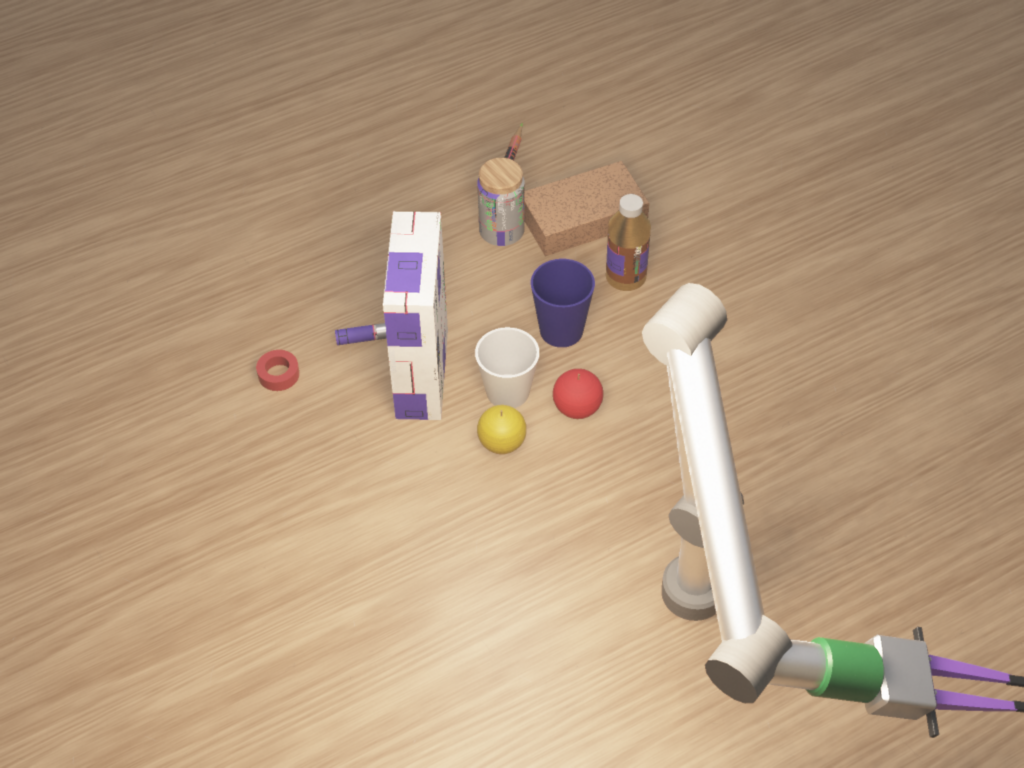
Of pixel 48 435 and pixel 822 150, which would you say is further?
pixel 822 150

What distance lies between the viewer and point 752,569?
1.550 meters

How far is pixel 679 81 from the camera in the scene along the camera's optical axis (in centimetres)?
250.3

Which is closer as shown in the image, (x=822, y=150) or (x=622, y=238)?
(x=622, y=238)

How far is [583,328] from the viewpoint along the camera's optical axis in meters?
2.179

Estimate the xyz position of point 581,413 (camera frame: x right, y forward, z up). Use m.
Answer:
(0.088, 2.083, -0.037)

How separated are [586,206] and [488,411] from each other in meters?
0.385

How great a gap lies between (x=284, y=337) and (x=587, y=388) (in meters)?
0.425

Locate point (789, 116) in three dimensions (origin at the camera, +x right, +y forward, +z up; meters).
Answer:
(0.414, 2.454, 0.399)

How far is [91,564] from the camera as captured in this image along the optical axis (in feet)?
6.526

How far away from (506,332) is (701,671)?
503 millimetres

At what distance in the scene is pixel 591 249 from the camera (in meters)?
2.295

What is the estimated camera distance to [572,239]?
7.488ft

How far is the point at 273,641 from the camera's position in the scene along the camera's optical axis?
1923 millimetres

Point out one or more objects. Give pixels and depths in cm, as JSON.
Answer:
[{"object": "bottle", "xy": [628, 245], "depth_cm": 217.5}]

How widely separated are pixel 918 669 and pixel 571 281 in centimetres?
78.1

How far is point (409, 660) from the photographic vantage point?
1.907 m

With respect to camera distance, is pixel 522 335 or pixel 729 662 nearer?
pixel 729 662
